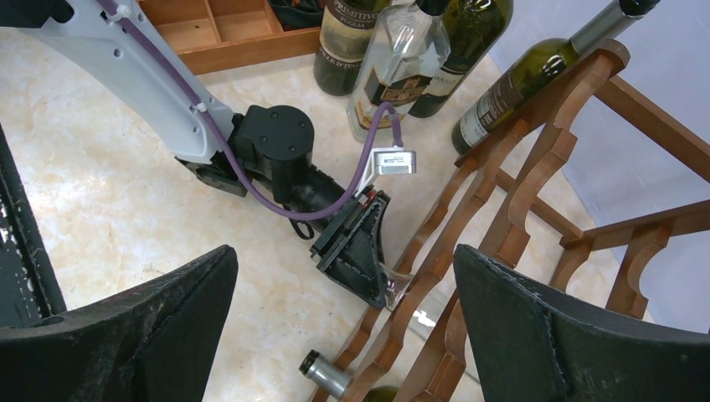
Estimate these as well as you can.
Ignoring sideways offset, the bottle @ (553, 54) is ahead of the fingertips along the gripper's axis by 28.2 centimetres.
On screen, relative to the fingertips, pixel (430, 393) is lower.
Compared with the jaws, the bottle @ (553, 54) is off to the right.
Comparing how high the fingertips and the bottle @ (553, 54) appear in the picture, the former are lower.
